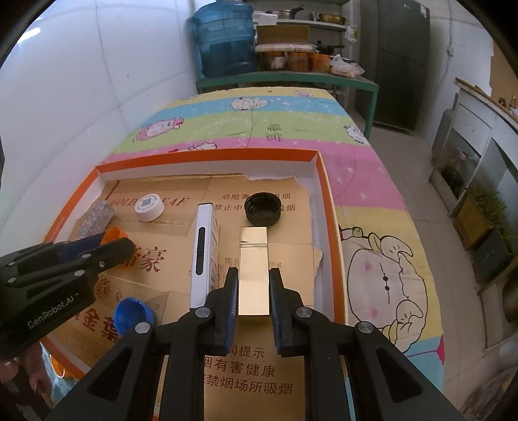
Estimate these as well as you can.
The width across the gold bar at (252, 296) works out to 1.8 cm.
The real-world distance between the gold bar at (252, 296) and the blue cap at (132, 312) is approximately 9.0 cm.
